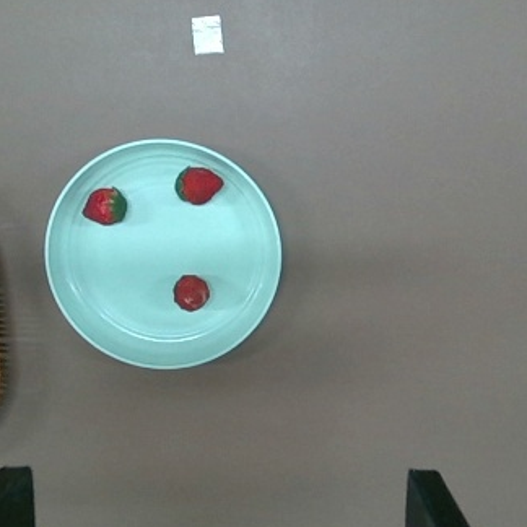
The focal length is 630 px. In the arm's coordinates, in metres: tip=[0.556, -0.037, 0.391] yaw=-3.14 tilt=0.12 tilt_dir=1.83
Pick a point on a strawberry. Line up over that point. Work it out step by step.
Strawberry: at (197, 184)
Where the gripper would land: (236, 223)
Offset right in the image ≈ -0.031 m
Offset up in the image ≈ 0.037 m
Image right, in the arm's axes = (cos(yaw), sin(yaw)) = (cos(-3.14), sin(-3.14)) = (-1.000, -0.002)
Image up, in the arm's axes = (-sin(yaw), cos(yaw)) = (0.002, -1.000)
Move = offset right · image right + offset up · image up = -0.031 · (-1.000, -0.002) + 0.037 · (0.002, -1.000) = (0.031, -0.037) m
Target = tip + move = (0.556, -0.037) + (0.031, -0.037) = (0.587, -0.074) m
Distance to move = √(0.031² + (-0.037)²) = 0.048 m
Already lined up (within 0.02 m)? 0.048 ≥ 0.02, so no
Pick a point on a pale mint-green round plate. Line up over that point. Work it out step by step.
Pale mint-green round plate: at (114, 274)
Where the gripper would land: (236, 223)
Offset right in the image ≈ -0.108 m
Offset up in the image ≈ -0.043 m
Image right, in the arm's axes = (cos(yaw), sin(yaw)) = (cos(-3.14), sin(-3.14)) = (-1.000, -0.002)
Image up, in the arm's axes = (-sin(yaw), cos(yaw)) = (0.002, -1.000)
Move = offset right · image right + offset up · image up = -0.108 · (-1.000, -0.002) + (-0.043) · (0.002, -1.000) = (0.108, 0.043) m
Target = tip + move = (0.556, -0.037) + (0.108, 0.043) = (0.664, 0.006) m
Distance to move = √(0.108² + 0.043²) = 0.116 m
Already lined up (within 0.02 m)? 0.116 ≥ 0.02, so no
